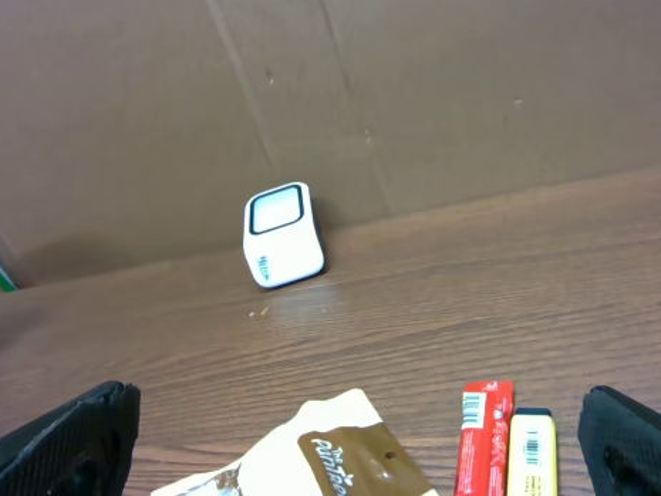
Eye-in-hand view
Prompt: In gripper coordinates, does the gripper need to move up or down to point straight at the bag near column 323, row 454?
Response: You'd move down.

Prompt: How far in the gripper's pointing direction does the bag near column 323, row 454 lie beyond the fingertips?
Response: 133 millimeters from the fingertips.

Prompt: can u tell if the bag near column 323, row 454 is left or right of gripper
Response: I'd say left.

